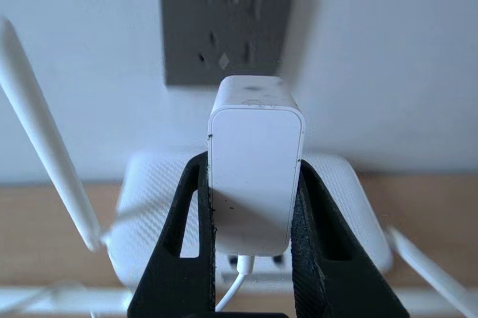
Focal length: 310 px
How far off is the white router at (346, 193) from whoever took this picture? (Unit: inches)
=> 10.8 in
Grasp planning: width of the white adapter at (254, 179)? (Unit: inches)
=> 1.2 in
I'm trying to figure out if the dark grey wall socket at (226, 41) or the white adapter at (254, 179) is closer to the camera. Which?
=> the white adapter
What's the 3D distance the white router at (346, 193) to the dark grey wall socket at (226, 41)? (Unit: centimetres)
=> 16.3 cm
